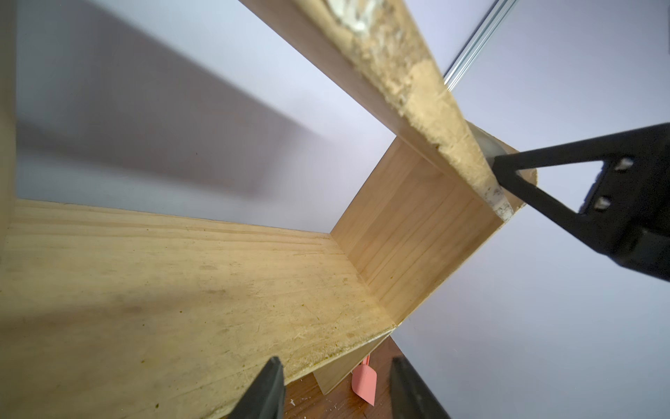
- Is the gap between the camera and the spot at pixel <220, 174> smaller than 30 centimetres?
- nope
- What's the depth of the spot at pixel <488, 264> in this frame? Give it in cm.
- The depth is 59.4 centimetres.
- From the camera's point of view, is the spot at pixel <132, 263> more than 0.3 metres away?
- nope
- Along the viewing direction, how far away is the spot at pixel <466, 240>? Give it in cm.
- Maybe 29.9 centimetres.
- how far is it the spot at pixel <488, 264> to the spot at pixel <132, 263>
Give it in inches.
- Roughly 27.0 inches in a straight line.
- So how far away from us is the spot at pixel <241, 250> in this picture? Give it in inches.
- 11.1 inches from the camera.
